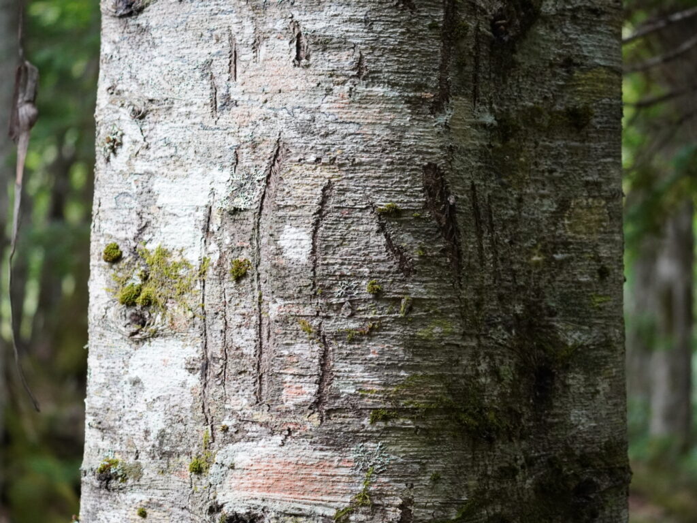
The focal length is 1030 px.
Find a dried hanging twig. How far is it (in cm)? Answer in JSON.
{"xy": [22, 139], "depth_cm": 88.1}
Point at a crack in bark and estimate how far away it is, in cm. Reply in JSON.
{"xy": [260, 256], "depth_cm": 72.0}
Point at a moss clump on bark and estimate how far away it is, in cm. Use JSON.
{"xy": [156, 280], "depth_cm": 74.5}
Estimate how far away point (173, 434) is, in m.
0.73
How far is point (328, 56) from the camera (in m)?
0.72
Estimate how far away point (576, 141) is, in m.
0.82
